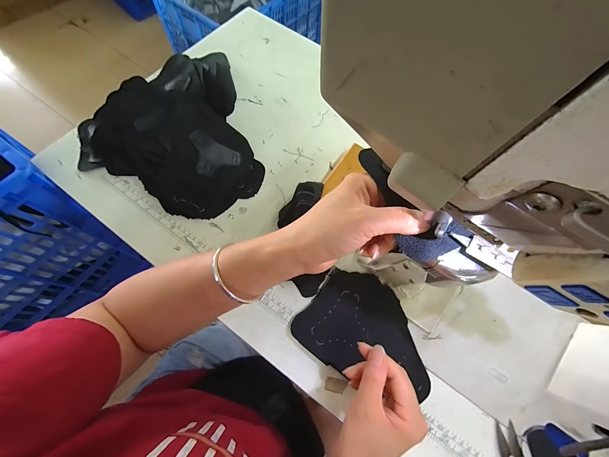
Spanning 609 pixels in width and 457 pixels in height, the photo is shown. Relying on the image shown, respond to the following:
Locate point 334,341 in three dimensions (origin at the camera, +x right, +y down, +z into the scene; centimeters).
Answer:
(3.9, 15.0, 35.0)

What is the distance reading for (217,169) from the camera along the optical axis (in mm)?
427

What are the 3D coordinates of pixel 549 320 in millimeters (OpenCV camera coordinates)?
(335, 126, 361)

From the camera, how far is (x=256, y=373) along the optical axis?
43.4 cm

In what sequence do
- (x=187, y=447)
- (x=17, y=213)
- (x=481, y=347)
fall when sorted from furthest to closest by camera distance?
(x=17, y=213) → (x=481, y=347) → (x=187, y=447)

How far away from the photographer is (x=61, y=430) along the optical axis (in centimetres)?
16.8

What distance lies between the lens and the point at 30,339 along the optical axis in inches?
8.03

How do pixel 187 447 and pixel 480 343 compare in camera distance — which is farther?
pixel 480 343

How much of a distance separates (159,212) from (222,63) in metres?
0.306

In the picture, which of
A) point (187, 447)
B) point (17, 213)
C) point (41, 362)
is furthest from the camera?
point (17, 213)

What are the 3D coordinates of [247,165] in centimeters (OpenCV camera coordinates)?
(-9.6, -10.7, 44.7)

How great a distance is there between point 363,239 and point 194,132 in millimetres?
339

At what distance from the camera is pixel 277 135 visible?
48.1cm

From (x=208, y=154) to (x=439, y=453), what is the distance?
0.508 metres

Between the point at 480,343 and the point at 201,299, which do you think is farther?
the point at 480,343

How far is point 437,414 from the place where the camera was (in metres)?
0.331

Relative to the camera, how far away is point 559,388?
0.325 m

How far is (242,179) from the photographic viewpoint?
43.9cm

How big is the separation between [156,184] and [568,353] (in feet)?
2.029

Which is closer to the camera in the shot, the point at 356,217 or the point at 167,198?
the point at 356,217

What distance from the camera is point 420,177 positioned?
0.097 meters

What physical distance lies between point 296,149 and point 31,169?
1.299 ft

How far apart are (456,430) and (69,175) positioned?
26.32 inches
